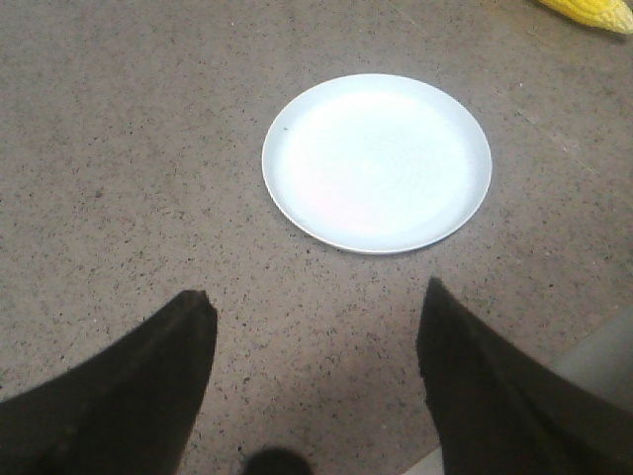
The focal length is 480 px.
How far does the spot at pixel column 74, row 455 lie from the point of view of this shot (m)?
0.065
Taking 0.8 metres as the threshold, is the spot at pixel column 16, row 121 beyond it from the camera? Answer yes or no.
no
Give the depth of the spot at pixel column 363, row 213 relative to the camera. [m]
0.379
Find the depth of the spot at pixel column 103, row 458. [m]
0.072
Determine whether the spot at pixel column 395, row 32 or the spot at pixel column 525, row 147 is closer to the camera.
spot at pixel column 525, row 147
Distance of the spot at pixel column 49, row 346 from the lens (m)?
0.337
